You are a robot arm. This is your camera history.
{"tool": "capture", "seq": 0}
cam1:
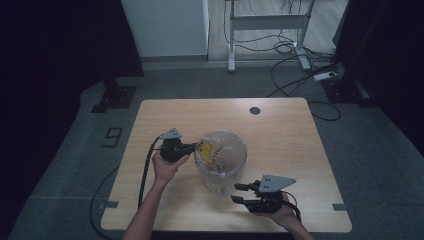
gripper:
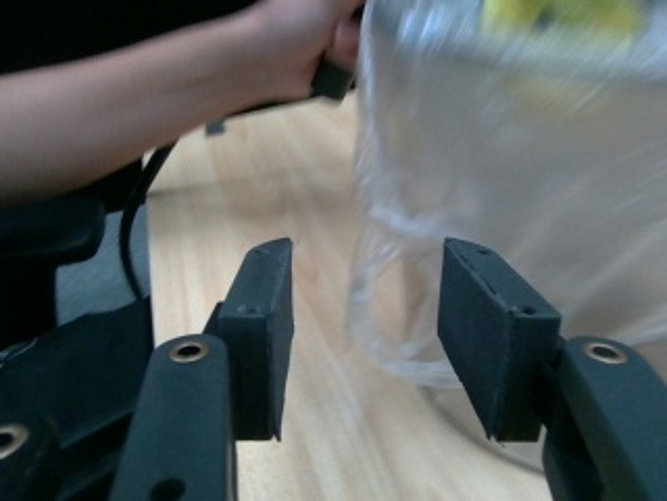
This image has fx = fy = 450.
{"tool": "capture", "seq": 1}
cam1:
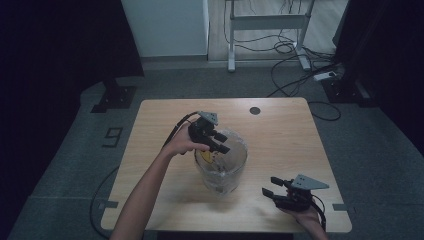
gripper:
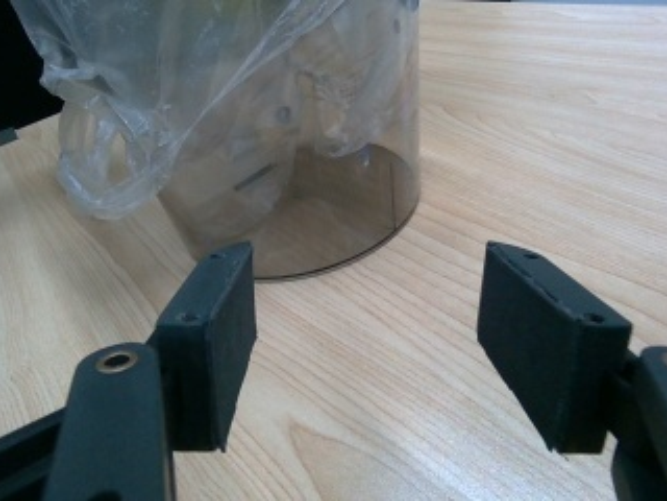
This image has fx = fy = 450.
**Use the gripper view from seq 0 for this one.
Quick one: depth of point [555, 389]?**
71 mm

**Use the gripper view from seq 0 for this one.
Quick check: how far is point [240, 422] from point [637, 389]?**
60 mm

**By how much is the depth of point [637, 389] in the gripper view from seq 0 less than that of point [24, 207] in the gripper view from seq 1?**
276 mm

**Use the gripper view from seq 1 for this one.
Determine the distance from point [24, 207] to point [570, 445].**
384 mm

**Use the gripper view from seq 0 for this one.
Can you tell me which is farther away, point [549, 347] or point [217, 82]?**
point [217, 82]

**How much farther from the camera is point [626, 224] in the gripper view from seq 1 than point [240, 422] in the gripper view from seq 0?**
128 mm

